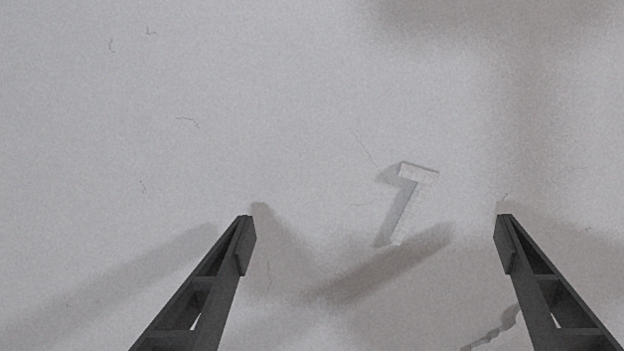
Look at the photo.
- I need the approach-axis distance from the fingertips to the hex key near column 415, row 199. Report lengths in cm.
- Close to 0.5 cm.
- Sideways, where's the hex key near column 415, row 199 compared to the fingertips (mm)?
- Around 14 mm to the right.
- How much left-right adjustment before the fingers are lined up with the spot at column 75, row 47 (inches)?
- About 3.5 in to the left, I think.
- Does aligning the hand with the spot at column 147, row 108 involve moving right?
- nope
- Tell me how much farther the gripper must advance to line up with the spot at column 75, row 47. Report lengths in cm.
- Still 1.1 cm.
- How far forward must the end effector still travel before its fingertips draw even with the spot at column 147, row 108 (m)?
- Still 0.011 m.
